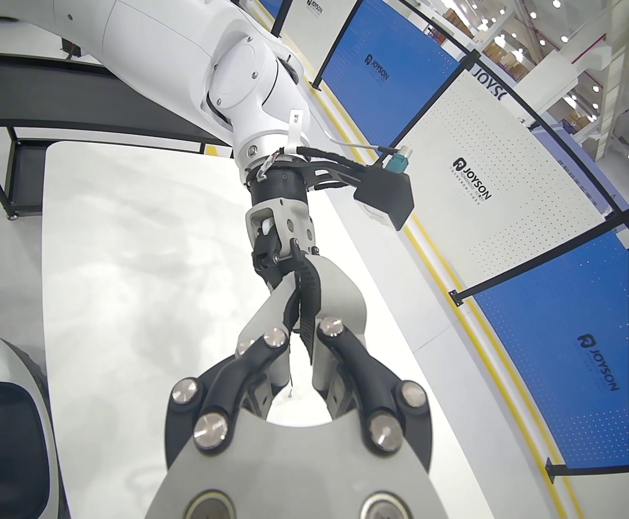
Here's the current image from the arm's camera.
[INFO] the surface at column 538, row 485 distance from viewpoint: 1.44 meters.
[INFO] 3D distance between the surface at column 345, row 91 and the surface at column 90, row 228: 1.90 meters.
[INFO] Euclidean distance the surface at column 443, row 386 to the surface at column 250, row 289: 1.58 meters.
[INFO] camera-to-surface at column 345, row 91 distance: 1.71 meters.
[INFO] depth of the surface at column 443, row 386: 1.45 meters.
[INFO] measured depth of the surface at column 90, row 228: 0.32 meters.
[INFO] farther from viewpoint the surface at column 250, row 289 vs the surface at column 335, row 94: The surface at column 335, row 94.
